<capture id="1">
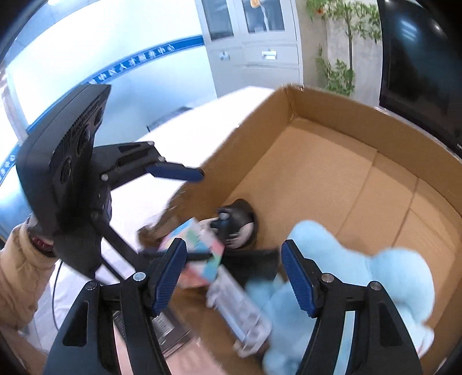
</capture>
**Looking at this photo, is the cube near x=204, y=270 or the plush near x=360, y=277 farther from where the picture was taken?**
The cube is more distant.

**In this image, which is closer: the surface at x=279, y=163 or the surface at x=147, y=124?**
That would be the surface at x=279, y=163.

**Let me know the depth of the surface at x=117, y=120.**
Looks like 42 in.

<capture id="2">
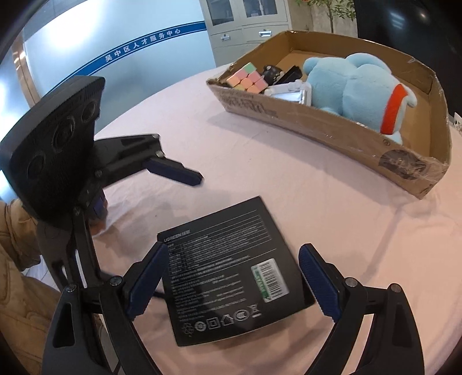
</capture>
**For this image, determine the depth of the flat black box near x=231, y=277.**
Roughly 6 in from the viewpoint.

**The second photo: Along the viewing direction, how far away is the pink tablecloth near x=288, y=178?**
Around 9 in.

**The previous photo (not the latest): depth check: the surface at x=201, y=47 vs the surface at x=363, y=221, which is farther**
The surface at x=201, y=47, I'd say.

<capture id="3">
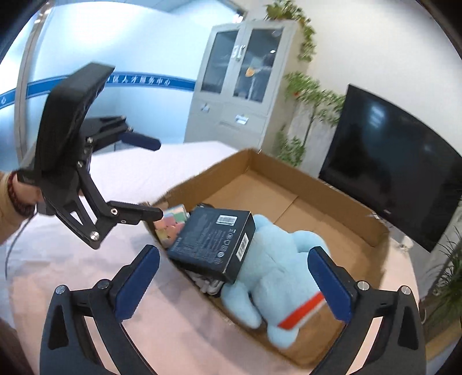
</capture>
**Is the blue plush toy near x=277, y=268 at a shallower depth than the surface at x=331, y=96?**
Yes.

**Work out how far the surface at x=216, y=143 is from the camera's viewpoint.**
About 46 in.

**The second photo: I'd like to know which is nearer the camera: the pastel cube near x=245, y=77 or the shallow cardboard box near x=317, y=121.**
The shallow cardboard box is in front.

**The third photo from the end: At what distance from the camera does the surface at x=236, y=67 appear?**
Estimated at 39 in.

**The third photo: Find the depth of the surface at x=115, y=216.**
6 in or so.

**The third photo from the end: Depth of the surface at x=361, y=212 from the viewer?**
8 in, roughly.

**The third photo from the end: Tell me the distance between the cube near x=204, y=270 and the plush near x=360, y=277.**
approx 6 in

